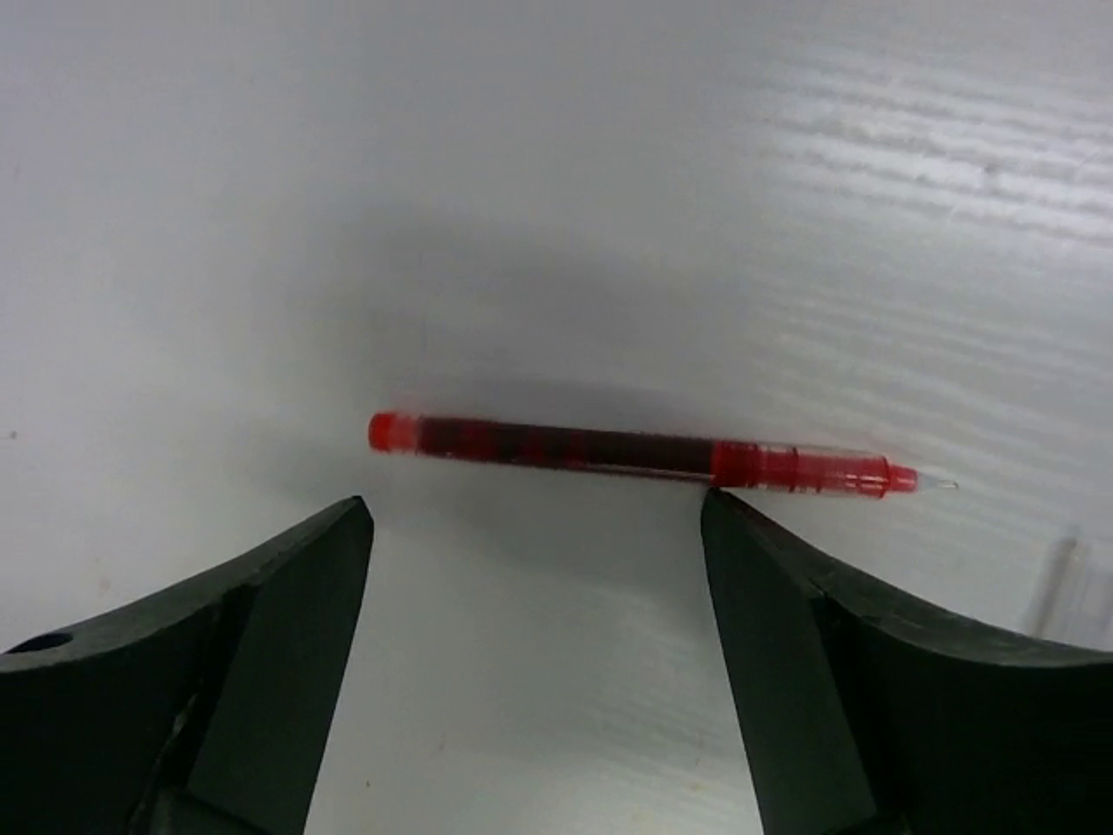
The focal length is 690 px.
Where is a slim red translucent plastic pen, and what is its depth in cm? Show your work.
Position in the image: (644, 456)
Edges: (368, 432), (954, 484)
Apparent span = sqrt((954 - 368)**2 + (484 - 432)**2) = 588 px
Physical span ~ 13.0 cm
Distance from the camera = focal length * physical span / apparent span = 690 * 13.0 / 588 = 15.3 cm
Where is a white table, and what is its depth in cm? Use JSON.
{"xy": [522, 174], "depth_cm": 14.7}
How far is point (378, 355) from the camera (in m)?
0.163
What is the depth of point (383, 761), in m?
0.190
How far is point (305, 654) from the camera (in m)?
0.111
